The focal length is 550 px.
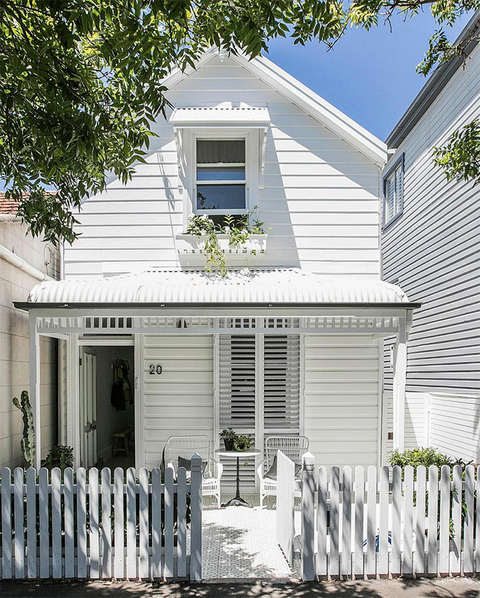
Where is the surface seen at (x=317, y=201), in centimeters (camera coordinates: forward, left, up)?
(1031, -145, 181)

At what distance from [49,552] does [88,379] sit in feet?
18.1

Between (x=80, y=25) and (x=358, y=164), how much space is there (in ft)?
22.9

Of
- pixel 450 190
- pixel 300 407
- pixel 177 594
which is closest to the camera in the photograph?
pixel 177 594

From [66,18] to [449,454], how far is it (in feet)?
35.0

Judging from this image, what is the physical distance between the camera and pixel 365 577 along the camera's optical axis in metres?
5.73

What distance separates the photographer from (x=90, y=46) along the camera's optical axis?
4980mm

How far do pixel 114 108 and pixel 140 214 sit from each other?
4.42m

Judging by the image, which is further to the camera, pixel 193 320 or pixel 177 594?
pixel 193 320

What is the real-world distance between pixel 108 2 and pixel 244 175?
20.2ft

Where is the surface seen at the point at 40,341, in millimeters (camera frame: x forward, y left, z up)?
(9109, 3276, -694)

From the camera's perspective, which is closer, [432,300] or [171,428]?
[171,428]

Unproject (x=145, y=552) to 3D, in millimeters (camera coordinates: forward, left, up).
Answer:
(5656, 970, -2588)

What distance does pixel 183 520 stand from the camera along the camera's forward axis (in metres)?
5.64

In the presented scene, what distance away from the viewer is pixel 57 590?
5.41 m

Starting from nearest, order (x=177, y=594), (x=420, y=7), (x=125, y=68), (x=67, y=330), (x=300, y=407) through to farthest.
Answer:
1. (x=125, y=68)
2. (x=177, y=594)
3. (x=420, y=7)
4. (x=67, y=330)
5. (x=300, y=407)

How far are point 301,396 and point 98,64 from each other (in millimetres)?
6432

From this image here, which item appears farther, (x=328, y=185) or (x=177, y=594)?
(x=328, y=185)

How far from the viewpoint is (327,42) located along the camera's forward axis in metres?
6.20

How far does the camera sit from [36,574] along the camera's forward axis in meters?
5.68

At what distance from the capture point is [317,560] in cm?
574

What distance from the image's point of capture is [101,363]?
511 inches

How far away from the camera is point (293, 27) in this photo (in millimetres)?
4848
